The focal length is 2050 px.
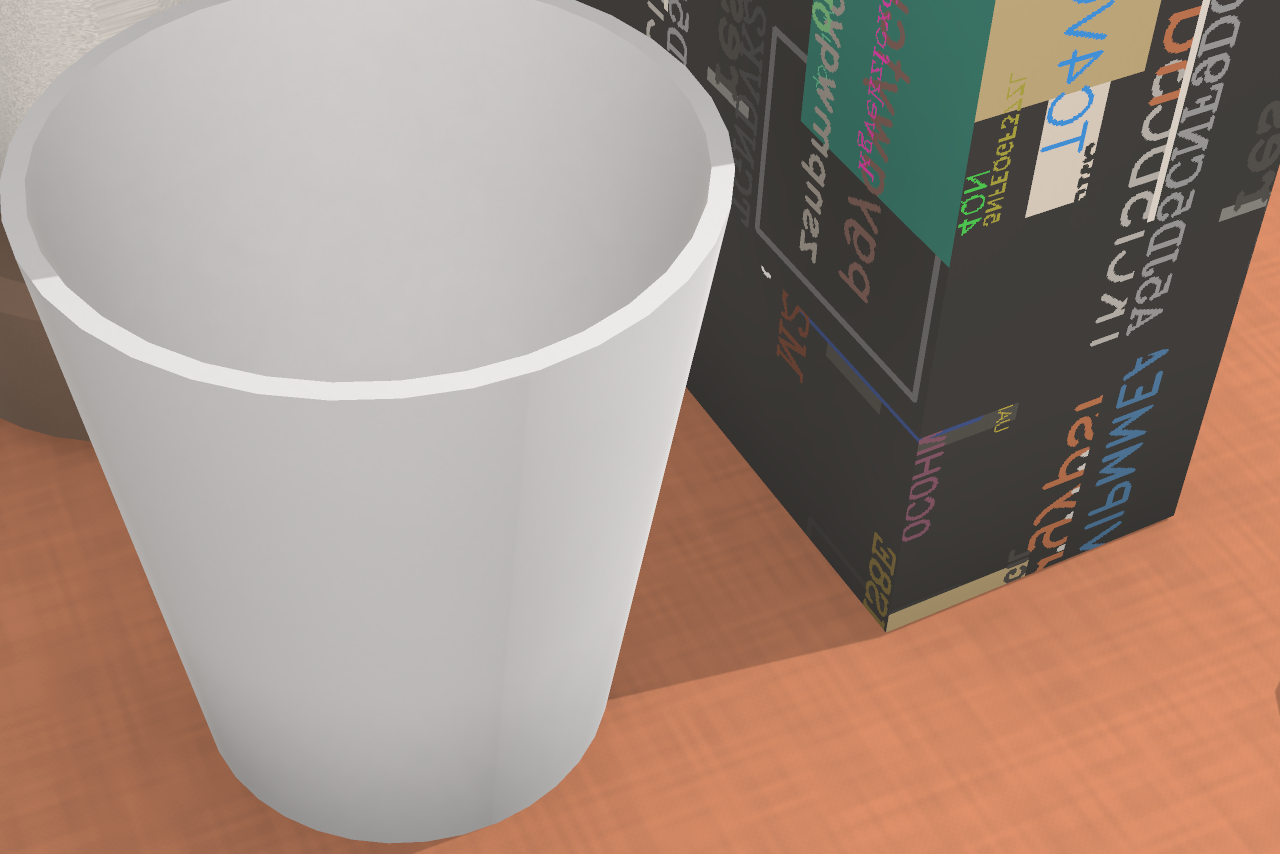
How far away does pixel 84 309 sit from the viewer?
23.5cm

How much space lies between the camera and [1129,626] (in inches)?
13.43

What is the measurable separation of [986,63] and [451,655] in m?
0.10

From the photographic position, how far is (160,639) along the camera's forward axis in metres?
0.33

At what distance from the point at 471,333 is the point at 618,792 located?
75 millimetres

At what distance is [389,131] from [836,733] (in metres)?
0.12

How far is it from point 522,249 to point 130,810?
10.3 cm

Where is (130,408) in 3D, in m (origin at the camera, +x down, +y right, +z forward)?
(-0.002, -0.060, 0.239)

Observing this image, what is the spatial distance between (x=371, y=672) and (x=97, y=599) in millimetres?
89

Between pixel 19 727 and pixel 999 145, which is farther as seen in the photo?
pixel 19 727

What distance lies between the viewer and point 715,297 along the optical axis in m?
0.36

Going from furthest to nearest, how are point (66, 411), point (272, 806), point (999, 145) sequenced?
point (66, 411) → point (272, 806) → point (999, 145)

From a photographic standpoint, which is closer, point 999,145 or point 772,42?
point 999,145

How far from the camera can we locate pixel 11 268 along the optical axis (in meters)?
0.34

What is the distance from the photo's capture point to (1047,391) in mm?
316

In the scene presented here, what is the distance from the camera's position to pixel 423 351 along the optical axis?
326 millimetres

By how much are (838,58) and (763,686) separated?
101mm

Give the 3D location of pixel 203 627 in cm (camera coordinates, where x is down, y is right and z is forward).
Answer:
(2.7, -5.8, 27.4)

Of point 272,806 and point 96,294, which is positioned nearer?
point 96,294

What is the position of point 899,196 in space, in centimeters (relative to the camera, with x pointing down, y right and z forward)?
(-3.3, 3.7, 29.1)

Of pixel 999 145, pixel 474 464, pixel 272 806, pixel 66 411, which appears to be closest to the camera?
pixel 474 464

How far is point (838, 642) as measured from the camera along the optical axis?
336 mm

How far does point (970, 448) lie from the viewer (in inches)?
12.41
